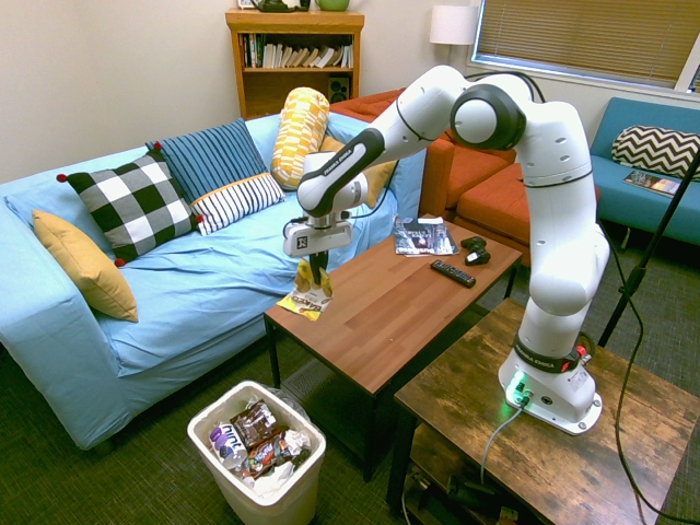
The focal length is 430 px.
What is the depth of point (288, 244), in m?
1.068
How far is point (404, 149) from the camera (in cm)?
84.9
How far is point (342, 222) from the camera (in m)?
1.135
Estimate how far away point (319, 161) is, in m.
1.024
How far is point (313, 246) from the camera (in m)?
1.110
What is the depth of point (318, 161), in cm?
102.4
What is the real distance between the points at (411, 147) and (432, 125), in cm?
6.3
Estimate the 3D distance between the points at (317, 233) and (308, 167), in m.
0.170
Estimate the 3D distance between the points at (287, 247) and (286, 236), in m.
0.028
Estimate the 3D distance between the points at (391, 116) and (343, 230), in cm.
39.3
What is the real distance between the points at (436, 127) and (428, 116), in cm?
3.1
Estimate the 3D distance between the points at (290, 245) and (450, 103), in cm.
50.0
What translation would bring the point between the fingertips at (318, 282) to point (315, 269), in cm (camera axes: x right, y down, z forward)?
-0.7, -3.6, -2.9
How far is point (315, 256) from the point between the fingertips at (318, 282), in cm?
8.7
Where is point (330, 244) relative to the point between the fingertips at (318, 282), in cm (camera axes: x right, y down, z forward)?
3.5, -10.3, -3.8
